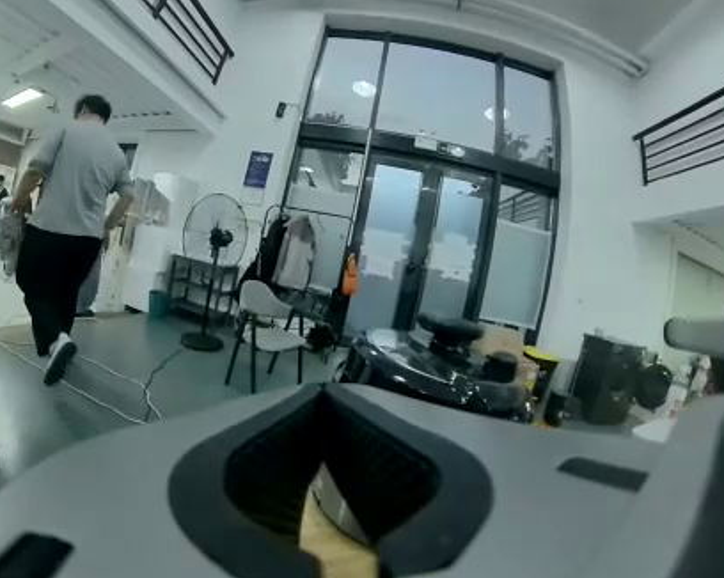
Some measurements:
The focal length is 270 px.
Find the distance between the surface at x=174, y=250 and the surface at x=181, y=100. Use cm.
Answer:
About 169.1cm
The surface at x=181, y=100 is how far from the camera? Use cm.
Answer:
About 195.9cm
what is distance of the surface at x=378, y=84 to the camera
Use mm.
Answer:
About 2980mm
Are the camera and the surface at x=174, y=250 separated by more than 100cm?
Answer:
Yes
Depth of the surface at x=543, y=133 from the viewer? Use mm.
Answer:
About 3099mm
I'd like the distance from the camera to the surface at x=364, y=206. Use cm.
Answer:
About 311.9cm
